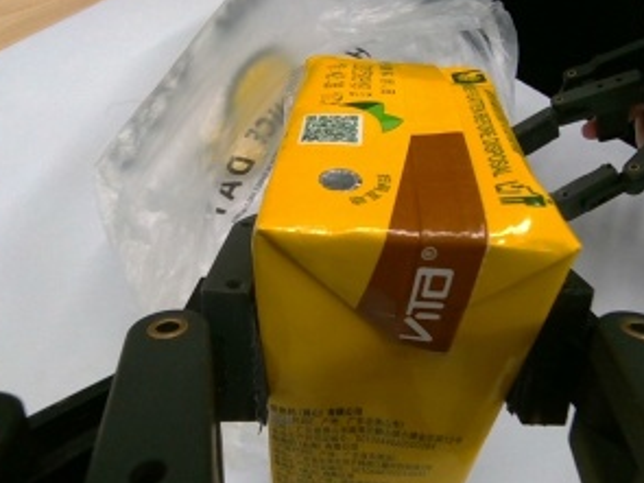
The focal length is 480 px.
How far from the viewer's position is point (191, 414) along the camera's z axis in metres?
0.056

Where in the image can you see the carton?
(398, 276)

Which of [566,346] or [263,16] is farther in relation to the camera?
[263,16]

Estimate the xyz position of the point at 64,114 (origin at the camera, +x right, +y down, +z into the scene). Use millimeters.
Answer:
(-164, -81, 302)

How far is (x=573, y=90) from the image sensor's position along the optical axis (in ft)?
0.977

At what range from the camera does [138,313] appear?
0.251 metres

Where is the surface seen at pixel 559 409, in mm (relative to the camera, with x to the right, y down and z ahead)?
(41, 29, 81)

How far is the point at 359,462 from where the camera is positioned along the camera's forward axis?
0.305 feet

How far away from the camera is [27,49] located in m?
0.321

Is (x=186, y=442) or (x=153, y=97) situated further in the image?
(x=153, y=97)

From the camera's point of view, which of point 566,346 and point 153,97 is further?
point 153,97

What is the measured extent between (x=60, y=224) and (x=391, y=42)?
11.00 inches

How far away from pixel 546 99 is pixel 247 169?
319mm

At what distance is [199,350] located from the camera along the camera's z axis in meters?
0.068

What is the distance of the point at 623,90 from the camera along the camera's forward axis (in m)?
0.283

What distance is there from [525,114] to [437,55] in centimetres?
10.0

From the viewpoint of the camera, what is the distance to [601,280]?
354mm

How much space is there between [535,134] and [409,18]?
15.4 centimetres
